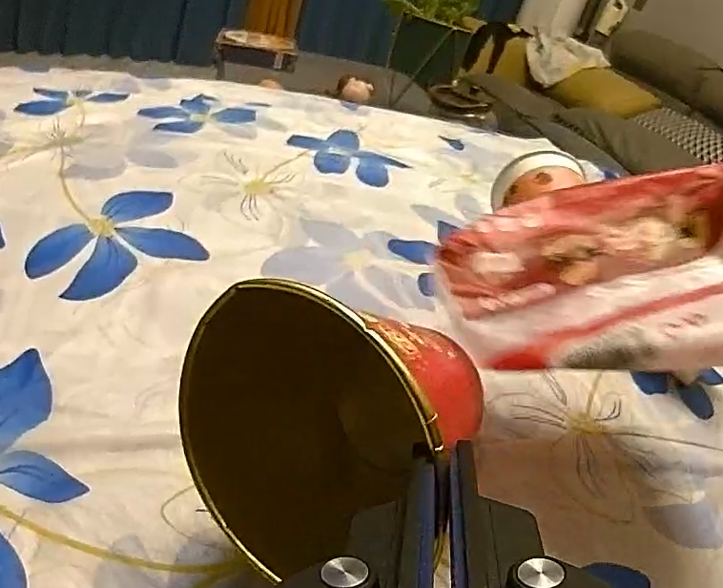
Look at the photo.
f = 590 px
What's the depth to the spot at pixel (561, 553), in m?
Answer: Somewhere near 0.188 meters.
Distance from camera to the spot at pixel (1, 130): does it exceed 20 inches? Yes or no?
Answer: no
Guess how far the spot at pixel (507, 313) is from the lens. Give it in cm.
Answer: Approximately 19.0 centimeters.
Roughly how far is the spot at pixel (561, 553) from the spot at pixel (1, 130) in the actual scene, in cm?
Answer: My estimate is 43.9 centimeters.
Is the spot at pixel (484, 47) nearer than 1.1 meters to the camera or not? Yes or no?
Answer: no
